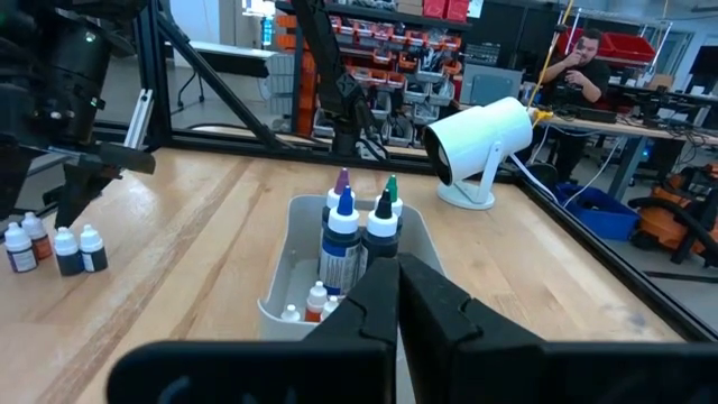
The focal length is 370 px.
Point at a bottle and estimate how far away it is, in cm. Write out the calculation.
Position in the image: (18, 242)
Edge pixels: (12, 222), (25, 271)
Apparent size = sqrt((25 - 12)^2 + (271 - 222)^2) = 51 px
Physical size: about 4.9 cm
Depth = focal length * physical size / apparent size = 370 * 4.9 / 51 = 35.5 cm
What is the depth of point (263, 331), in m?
0.239
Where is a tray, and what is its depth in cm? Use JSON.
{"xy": [295, 275], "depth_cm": 39.3}
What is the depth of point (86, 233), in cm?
34.8
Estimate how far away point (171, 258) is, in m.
0.396
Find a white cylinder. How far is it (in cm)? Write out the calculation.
Position in the image: (460, 136)
Edge pixels: (431, 158), (529, 116)
Apparent size = sqrt((529 - 431)^2 + (158 - 116)^2) = 107 px
Physical size: about 16.7 cm
Depth = focal length * physical size / apparent size = 370 * 16.7 / 107 = 57.7 cm
